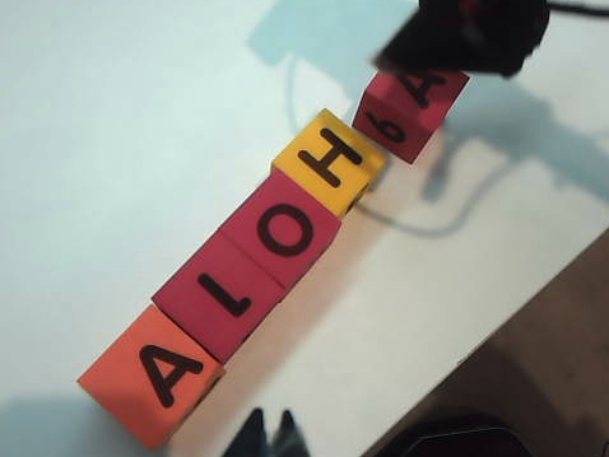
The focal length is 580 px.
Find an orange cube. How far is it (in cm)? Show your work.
Position in the image: (150, 378)
Endpoints: (115, 343), (190, 411)
Apparent span = √((190 − 115)² + (411 − 343)²) = 101 px
Physical span ≈ 5.2 cm
Depth = focal length × physical span / apparent span = 580 × 5.2 / 101 = 29.9 cm
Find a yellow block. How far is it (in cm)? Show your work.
Position in the image: (331, 158)
Endpoints: (298, 135), (366, 188)
Apparent span = √((366 − 298)² + (188 − 135)²) = 86 px
Physical span ≈ 5.2 cm
Depth = focal length × physical span / apparent span = 580 × 5.2 / 86 = 35.1 cm
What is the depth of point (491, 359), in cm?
113.8
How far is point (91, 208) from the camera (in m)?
0.368
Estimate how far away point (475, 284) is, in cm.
38.2
